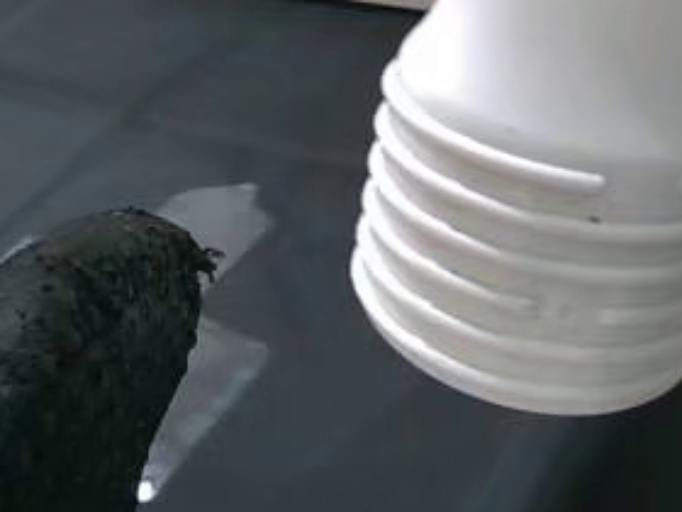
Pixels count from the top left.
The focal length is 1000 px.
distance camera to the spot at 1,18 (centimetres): 62
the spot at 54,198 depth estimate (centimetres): 43
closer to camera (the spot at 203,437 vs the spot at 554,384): spot at 554,384
